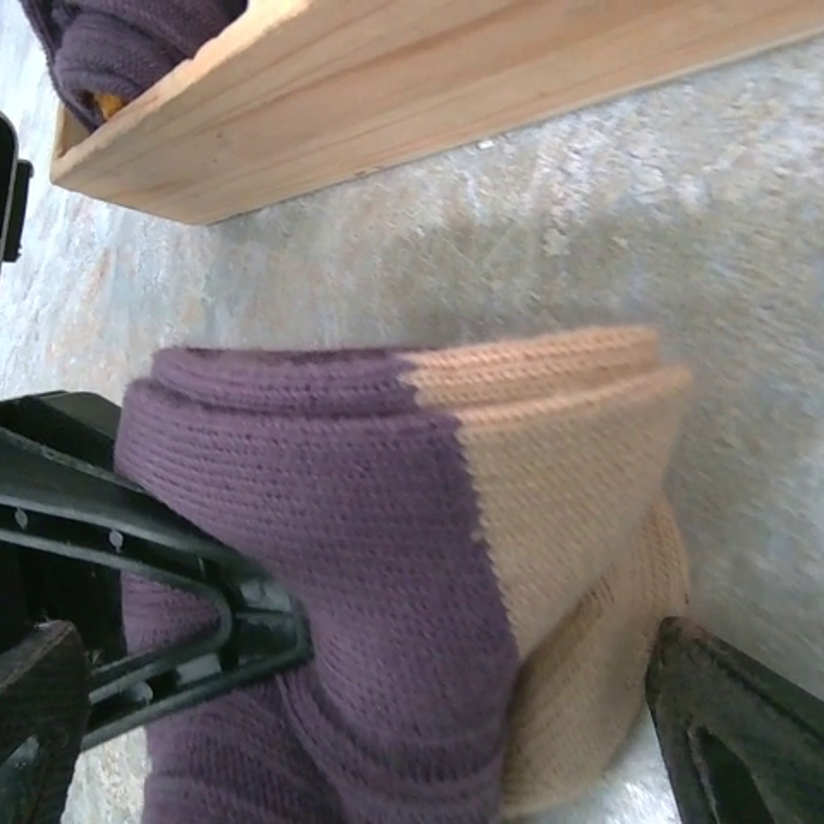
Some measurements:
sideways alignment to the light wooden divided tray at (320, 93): Left by 9 millimetres
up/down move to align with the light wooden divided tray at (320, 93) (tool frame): Up by 72 millimetres
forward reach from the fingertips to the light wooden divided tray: 64 millimetres
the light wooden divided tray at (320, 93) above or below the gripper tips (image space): Above
